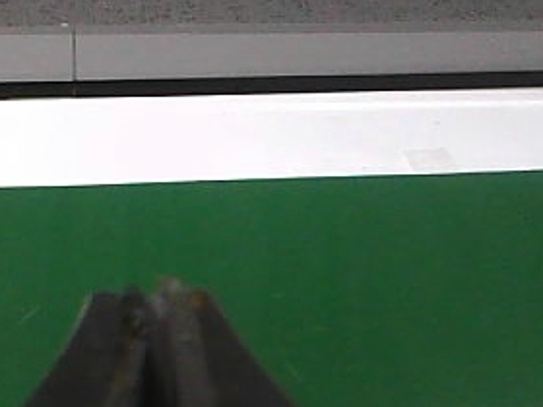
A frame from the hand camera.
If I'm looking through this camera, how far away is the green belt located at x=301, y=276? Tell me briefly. Depth: 423 millimetres.
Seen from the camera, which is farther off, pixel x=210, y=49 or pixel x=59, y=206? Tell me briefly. It would be pixel x=210, y=49.
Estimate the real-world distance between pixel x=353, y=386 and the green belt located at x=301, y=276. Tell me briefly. approx 63 millimetres
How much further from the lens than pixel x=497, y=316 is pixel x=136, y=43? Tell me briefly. 225 millimetres behind.
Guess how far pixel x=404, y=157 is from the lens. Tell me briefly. Pixel x=404, y=157 sits about 629 millimetres away.
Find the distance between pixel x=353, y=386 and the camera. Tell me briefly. Roughly 376 millimetres.
